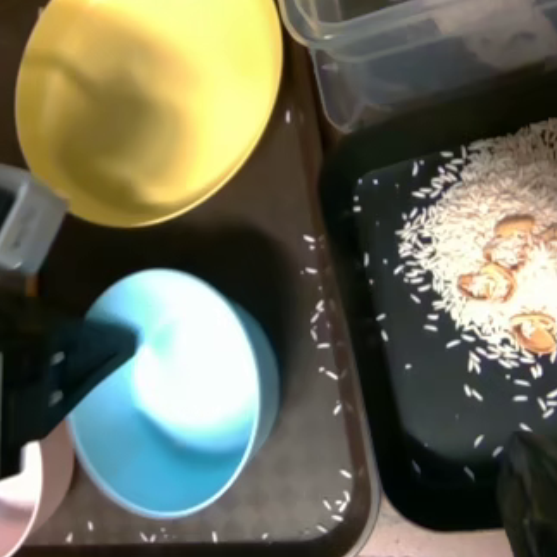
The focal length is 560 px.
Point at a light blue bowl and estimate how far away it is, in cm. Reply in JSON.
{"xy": [169, 428], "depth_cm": 31.5}
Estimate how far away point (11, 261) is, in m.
0.236
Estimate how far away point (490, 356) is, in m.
0.274
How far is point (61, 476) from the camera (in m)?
0.338
